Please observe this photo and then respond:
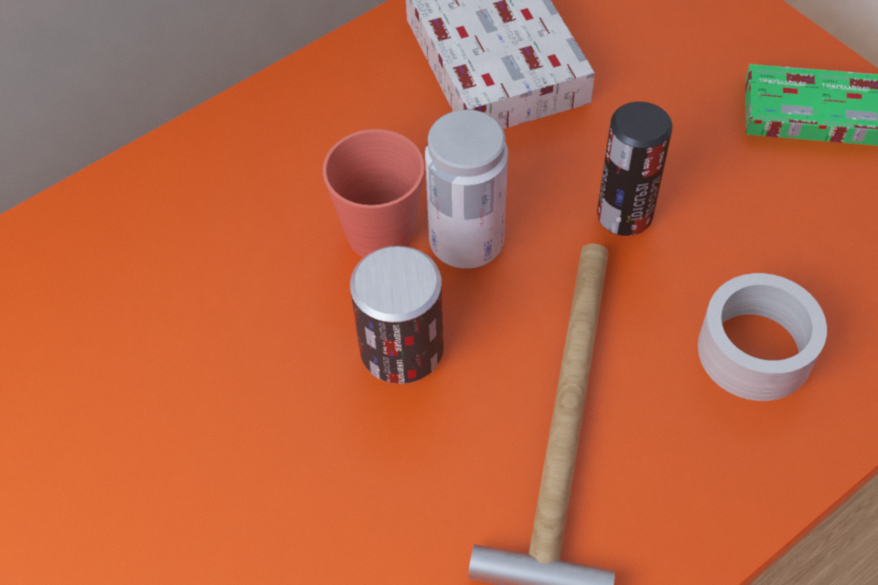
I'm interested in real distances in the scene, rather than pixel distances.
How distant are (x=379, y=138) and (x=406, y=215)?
77 millimetres

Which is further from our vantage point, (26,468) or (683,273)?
(683,273)

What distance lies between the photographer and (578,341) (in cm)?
100.5

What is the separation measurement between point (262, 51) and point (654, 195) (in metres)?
0.64

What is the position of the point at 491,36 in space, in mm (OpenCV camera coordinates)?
(53, -260, 1183)

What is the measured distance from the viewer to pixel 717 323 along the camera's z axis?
3.235 ft

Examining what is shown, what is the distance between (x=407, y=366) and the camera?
98.7 centimetres

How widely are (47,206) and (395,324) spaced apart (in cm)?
41.5

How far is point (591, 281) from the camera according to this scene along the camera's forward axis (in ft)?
3.41

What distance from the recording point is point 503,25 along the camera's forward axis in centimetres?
119.1

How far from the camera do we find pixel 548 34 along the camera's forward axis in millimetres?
1182

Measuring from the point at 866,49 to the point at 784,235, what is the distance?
48.7cm

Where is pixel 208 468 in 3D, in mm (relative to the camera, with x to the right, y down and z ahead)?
(-193, 147, 974)

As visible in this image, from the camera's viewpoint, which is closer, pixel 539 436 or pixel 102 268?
pixel 539 436

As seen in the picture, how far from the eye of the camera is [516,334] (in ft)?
3.41

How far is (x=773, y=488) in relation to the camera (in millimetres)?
954
